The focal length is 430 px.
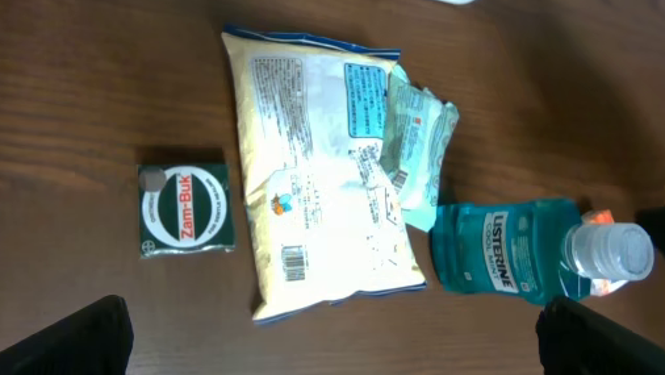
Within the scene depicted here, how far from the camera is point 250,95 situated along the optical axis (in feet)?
0.977

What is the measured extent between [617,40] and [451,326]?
0.412 meters

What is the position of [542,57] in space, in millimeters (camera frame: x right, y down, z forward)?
(232, -144, 465)

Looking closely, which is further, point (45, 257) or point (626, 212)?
point (626, 212)

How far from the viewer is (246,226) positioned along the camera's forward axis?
0.329m

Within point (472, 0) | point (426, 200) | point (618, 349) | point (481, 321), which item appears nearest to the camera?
point (618, 349)

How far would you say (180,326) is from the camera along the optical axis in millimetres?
305

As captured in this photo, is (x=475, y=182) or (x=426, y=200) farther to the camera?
(x=475, y=182)

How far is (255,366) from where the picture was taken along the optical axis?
1.049 feet

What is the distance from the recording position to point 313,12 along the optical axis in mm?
372

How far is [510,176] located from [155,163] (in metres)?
0.328

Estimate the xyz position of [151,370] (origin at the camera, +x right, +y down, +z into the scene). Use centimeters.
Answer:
(-12.4, 12.5, 29.5)

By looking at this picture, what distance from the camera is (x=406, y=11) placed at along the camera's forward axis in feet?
1.338

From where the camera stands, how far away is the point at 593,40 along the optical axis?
49.9 centimetres

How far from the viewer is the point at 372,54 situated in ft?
1.056

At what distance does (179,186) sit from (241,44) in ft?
0.354

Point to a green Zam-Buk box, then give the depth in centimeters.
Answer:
(182, 208), 29.1 centimeters

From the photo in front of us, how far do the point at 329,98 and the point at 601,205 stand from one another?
0.354 meters
